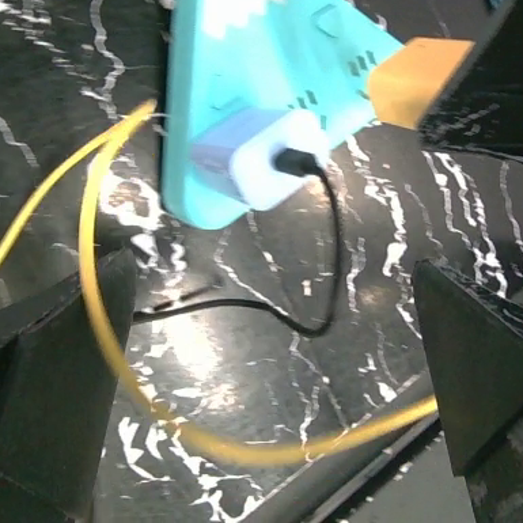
How far must I push the gripper forward so the fingertips line up with the yellow block at 408,82 in mm? Format: JSON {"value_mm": 94}
Distance of the teal triangular socket block at 265,37 from the gripper fingertips in mm? Format: JSON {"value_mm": 129}
Is my end effector aligned on the yellow block at 408,82 inside 20 mm? Format: JSON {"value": false}
